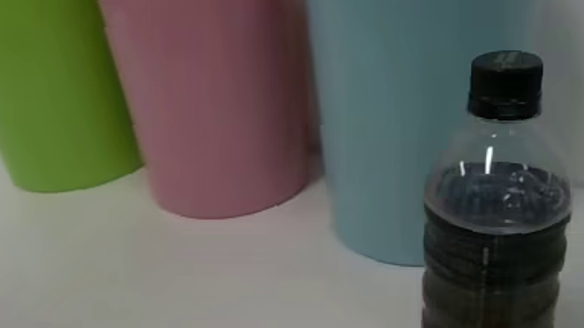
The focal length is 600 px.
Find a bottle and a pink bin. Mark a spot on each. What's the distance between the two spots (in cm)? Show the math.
Bottle: at (499, 211), depth ≈ 25.6 cm
Pink bin: at (209, 67), depth ≈ 44.9 cm
Offset across the image ≈ 20.1 cm
Depth offset = 44.9 - 25.6 = 19.3 cm
Distance = sqrt(offset across the image^2 + depth offset^2) = sqrt(20.1^2 + 19.3^2) = 27.9 cm
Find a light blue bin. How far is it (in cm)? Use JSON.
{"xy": [395, 31], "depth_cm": 35.1}
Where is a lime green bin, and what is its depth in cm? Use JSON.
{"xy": [54, 98], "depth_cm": 53.2}
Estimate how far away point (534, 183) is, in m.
0.256
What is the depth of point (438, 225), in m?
0.273
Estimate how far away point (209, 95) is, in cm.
46.0
